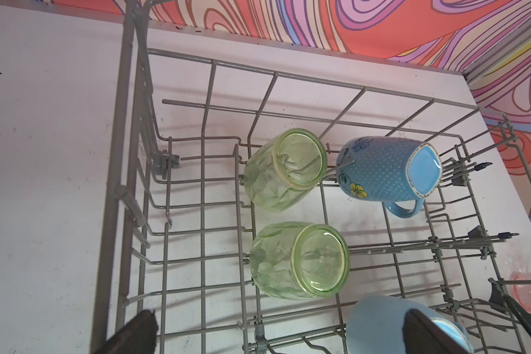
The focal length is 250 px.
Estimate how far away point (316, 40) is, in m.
0.56
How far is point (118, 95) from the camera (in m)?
0.11
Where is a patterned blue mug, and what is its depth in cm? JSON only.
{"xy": [389, 170], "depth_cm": 27.7}
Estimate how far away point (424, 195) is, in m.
0.27
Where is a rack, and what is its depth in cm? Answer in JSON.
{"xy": [182, 167], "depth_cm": 35.2}
